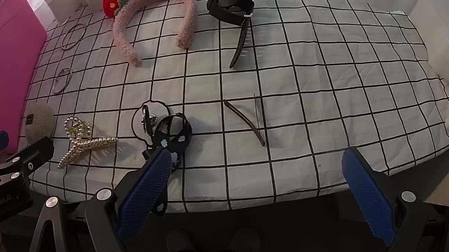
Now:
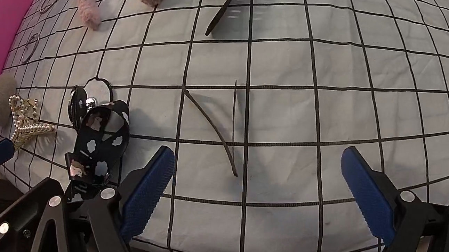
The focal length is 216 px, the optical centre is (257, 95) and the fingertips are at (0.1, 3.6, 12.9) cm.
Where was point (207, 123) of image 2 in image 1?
[241, 119]
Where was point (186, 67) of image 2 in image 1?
[221, 89]
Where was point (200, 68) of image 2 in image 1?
[230, 88]
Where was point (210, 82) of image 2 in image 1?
[238, 96]
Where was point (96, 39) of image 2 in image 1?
[141, 73]
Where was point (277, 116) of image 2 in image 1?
[280, 111]
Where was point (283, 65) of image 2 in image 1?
[279, 82]
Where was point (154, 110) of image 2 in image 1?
[203, 116]
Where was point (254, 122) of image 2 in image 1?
[268, 116]
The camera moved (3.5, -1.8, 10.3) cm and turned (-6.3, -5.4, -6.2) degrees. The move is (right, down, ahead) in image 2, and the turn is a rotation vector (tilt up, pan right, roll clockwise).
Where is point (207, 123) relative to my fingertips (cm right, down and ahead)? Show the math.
Same point in image 1: (241, 119)
Lens distortion: small
Corrected for the turn = (241, 119) rotated by (6.3, 5.4, 6.2) degrees = (260, 94)
Shift in x = 260 - 207 = 53 px
Pixels from centre = 260 - 257 = 3 px
Depth = (focal length × move right - pixels from centre × move ahead) / shift = (216 × 3.5 - 3 × 10.3) / 53 = (756 - 30.9) / 53 = 725.1 / 53 = 13.7 cm
Right of the camera = (x - centre x) × depth / focal length = (207 - 257) × 13.7 / 216 = -3.2 cm
Down from the camera = (y - centre y) × depth / focal length = (123 - 95) × 13.7 / 216 = 1.8 cm
From the fingertips = (right, down, depth) - fingertips = (-3.2, 1.8, 13.7) - (0.1, 3.6, 12.9) = (-3.3, -1.8, 0.8) cm
Is that point where the fingertips would close? maybe
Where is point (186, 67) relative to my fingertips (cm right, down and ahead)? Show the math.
Same point in image 1: (221, 89)
Lens distortion: small
Corrected for the turn = (221, 89) rotated by (6.3, 5.4, 6.2) degrees = (244, 63)
Shift in x = 244 - 186 = 58 px
Pixels from centre = 244 - 257 = -13 px
Depth = (focal length × move right - pixels from centre × move ahead) / shift = (216 × 3.5 - (-13) × 10.3) / 58 = (756 - (-133.9)) / 58 = 889.9 / 58 = 15.3 cm
Right of the camera ≈ -5.2 cm
Down from the camera ≈ -2.1 cm
From the fingertips = (right, down, depth) - fingertips = (-5.2, -2.1, 15.3) - (0.1, 3.6, 12.9) = (-5.3, -5.7, 2.4) cm
Is that point where the fingertips would close? no
